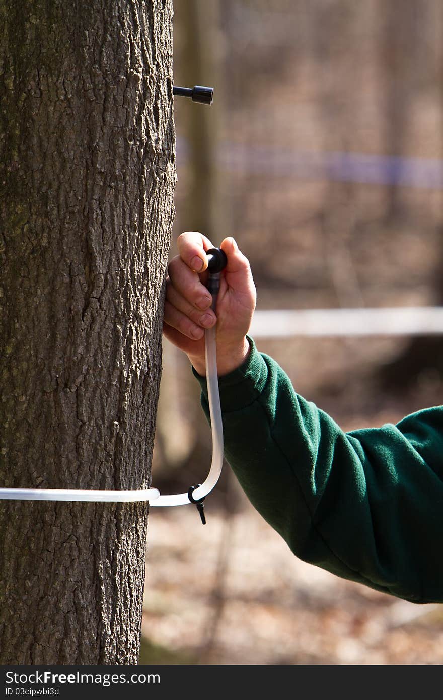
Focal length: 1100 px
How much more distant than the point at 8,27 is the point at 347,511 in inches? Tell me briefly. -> Approximately 7.0 in.
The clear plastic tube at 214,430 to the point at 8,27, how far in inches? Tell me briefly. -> 16.1 in or so.
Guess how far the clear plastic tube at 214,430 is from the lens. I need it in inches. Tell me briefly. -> Roughly 41.4 in from the viewpoint.
